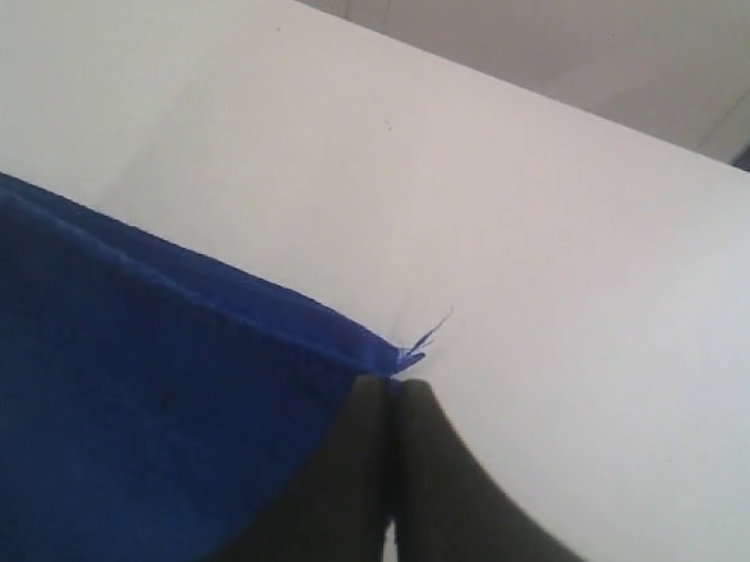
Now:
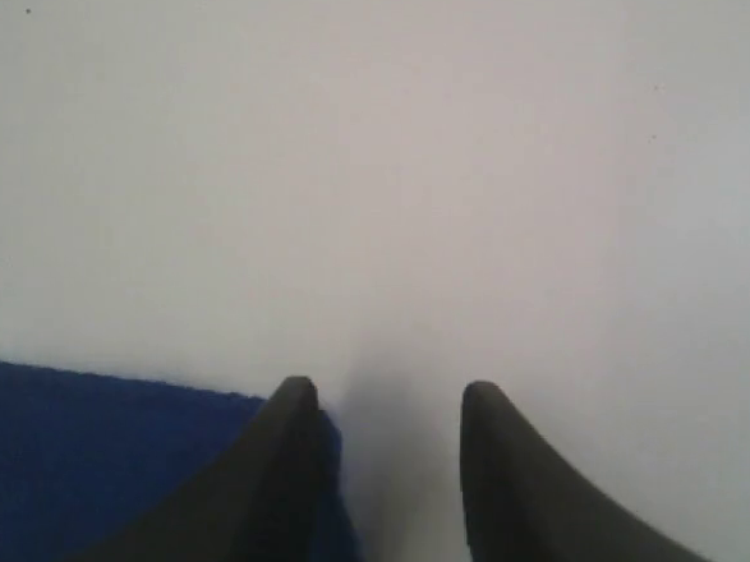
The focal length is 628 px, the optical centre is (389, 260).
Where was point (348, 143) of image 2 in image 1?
[408, 195]
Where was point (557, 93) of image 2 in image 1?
[485, 196]
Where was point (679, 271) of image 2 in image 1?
[515, 260]
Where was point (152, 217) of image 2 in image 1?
[336, 202]
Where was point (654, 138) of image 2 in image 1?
[516, 219]
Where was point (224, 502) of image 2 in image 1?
on the gripper
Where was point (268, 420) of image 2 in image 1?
on the gripper
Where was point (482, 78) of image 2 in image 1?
[459, 185]
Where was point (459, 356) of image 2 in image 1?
[436, 268]
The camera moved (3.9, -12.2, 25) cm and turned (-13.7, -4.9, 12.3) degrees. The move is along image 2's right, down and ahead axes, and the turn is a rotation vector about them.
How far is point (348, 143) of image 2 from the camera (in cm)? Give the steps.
In image 1: (408, 195)
Lens distortion: small
Without the rotation = (408, 195) rotated by (13.7, 4.9, -12.3) degrees = (432, 28)
Shift in y = 28 - 143 = -115 px
Pixels from centre = 28 - 260 = -232 px
Depth = (focal length * move down - pixels from centre * move ahead) / shift = (628 * (-12.2) - (-232) * 25) / (-115) = (-7661.6 - (-5800)) / (-115) = -1861.6 / (-115) = 16.2 cm
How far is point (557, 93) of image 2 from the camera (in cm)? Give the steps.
In image 1: (485, 196)
Lens distortion: small
Without the rotation = (485, 196) rotated by (13.7, 4.9, -12.3) degrees = (514, 9)
Shift in y = 9 - 93 = -84 px
Pixels from centre = 9 - 260 = -251 px
Depth = (focal length * move down - pixels from centre * move ahead) / shift = (628 * (-12.2) - (-251) * 25) / (-84) = (-7661.6 - (-6275)) / (-84) = -1386.6 / (-84) = 16.5 cm
